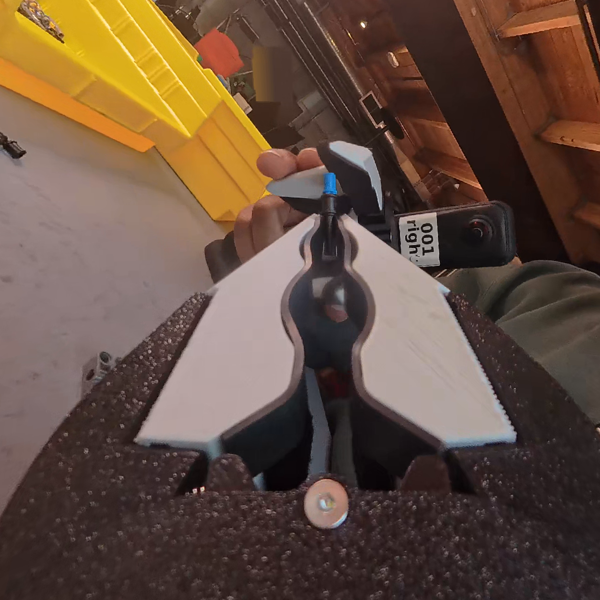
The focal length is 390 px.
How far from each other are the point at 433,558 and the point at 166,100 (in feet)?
1.507

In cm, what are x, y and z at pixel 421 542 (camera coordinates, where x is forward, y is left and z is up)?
(5.1, -1.6, -3.0)

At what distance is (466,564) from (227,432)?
0.128ft

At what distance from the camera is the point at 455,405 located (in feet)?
0.228

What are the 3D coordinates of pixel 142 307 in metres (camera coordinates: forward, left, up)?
(0.241, 0.091, -0.002)

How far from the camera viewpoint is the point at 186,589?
0.163ft

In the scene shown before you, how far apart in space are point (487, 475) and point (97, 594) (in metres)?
0.053

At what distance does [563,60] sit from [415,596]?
15.203 feet

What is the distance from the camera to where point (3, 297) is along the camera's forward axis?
0.168 m

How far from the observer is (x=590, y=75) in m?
3.047

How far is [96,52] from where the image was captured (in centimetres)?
41.1

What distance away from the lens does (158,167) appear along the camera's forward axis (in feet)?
1.401

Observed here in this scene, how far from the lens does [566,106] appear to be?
3583 mm

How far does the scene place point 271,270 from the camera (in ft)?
0.342

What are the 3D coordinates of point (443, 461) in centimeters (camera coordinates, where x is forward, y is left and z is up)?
(6.4, -2.4, -2.5)

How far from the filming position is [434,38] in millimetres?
3415
